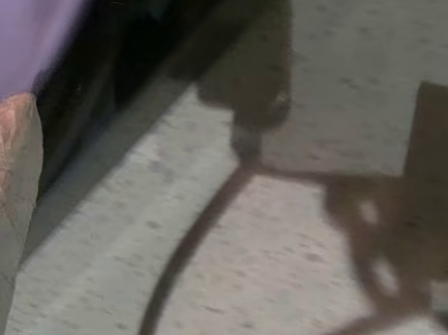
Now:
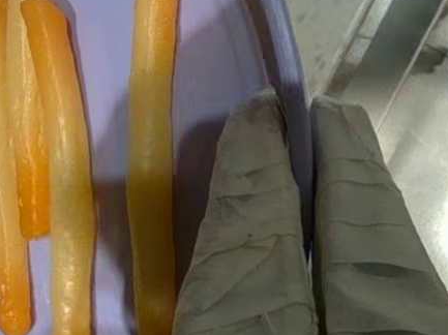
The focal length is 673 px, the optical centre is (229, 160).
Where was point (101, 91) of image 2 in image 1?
out of view
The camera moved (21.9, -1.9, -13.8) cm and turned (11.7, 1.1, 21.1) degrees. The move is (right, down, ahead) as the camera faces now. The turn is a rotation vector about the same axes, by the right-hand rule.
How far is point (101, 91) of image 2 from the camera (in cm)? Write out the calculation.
Match in image 1: out of view, so can't triangulate
Depth ≈ 15.7 cm
